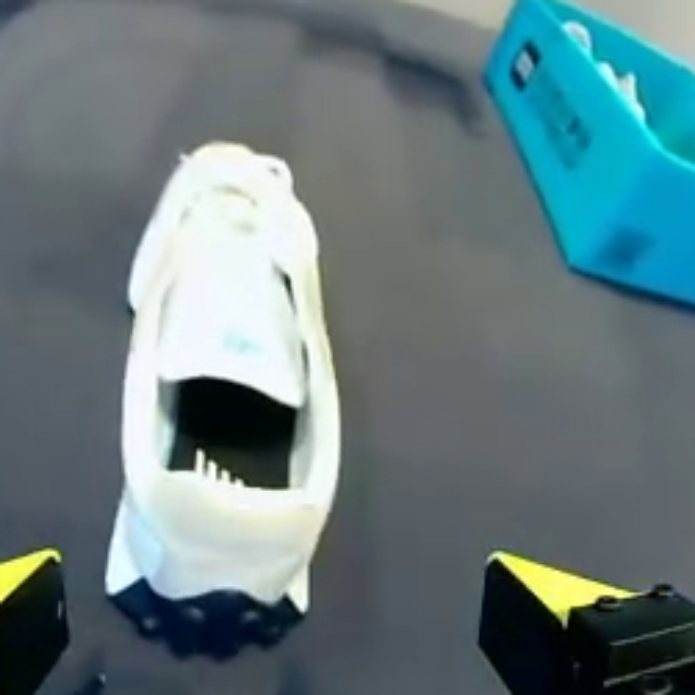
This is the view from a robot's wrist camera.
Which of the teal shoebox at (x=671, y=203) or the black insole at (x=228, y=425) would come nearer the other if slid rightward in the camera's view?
The black insole.
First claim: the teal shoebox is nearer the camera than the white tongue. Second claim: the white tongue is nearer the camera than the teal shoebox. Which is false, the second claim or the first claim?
The first claim.
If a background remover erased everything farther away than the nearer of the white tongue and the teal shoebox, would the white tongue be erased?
No.
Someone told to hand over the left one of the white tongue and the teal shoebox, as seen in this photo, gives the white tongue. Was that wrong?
No.
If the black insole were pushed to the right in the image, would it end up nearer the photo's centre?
Yes.
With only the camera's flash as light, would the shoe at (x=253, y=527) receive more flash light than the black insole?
Yes.
